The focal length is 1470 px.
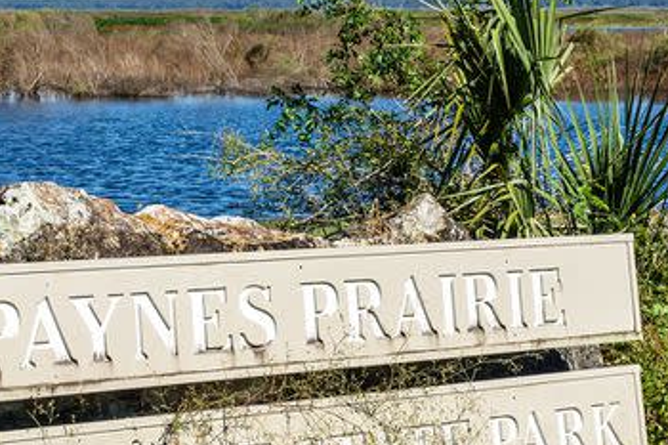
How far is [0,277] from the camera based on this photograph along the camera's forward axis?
443 cm

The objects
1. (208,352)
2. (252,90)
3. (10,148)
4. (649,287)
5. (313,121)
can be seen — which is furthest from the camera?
(252,90)

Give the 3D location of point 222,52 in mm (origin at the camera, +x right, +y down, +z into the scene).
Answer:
(-3586, -5446, 47361)

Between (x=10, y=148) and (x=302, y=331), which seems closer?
(x=302, y=331)

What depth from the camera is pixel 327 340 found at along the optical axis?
16.2ft

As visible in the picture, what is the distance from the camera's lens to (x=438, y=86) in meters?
8.63

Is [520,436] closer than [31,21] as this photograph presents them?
Yes

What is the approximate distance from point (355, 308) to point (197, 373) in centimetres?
62

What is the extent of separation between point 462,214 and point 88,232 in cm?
268

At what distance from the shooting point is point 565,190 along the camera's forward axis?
7745 millimetres

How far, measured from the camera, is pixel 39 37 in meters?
47.3

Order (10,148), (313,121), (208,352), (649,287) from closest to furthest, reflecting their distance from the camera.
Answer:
(208,352) < (649,287) < (313,121) < (10,148)

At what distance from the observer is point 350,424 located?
4906 mm

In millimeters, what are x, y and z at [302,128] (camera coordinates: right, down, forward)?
(-207, -610, 9649)

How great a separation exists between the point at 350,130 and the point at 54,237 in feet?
14.0

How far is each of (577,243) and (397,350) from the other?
2.83ft

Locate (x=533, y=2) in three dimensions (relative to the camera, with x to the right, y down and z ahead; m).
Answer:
(1.00, -1.10, 7.50)

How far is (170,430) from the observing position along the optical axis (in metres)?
4.60

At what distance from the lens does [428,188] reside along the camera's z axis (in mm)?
8109

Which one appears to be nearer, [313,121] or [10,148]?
[313,121]

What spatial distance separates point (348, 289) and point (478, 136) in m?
2.91

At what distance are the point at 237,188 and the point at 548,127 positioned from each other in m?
15.4

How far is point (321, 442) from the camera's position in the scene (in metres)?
4.82
